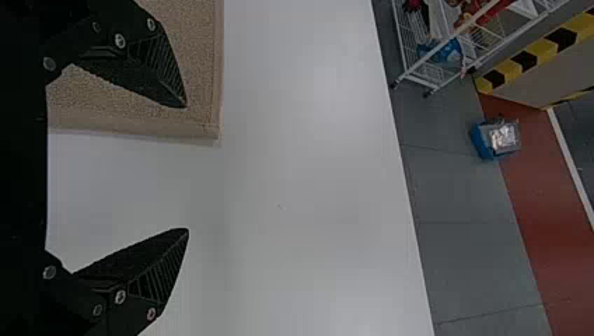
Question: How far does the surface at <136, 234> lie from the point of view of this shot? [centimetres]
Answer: 22.4 centimetres

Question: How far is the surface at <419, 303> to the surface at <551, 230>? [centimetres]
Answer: 212.5 centimetres

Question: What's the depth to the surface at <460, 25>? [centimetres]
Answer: 130.4 centimetres

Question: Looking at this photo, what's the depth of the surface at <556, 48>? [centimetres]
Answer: 167.4 centimetres

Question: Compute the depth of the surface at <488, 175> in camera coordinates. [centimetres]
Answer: 176.6 centimetres

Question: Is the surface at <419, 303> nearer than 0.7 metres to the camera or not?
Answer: Yes

